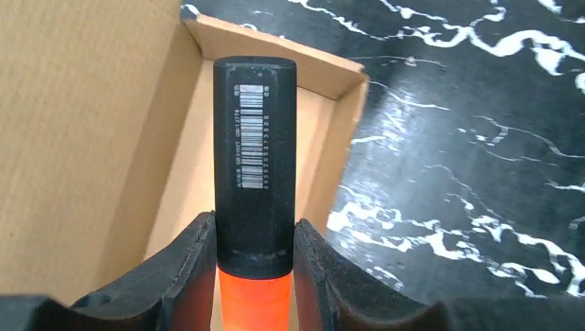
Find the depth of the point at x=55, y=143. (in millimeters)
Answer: Approximately 160 mm.
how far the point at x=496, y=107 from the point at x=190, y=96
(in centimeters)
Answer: Estimated: 19.5 cm.
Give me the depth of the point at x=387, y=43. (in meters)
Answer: Looks like 0.268 m.
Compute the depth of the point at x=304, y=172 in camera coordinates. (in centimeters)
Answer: That's 25.6 cm.
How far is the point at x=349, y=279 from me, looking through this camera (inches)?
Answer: I'd say 3.4 in.
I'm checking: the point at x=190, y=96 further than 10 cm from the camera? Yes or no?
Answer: Yes.
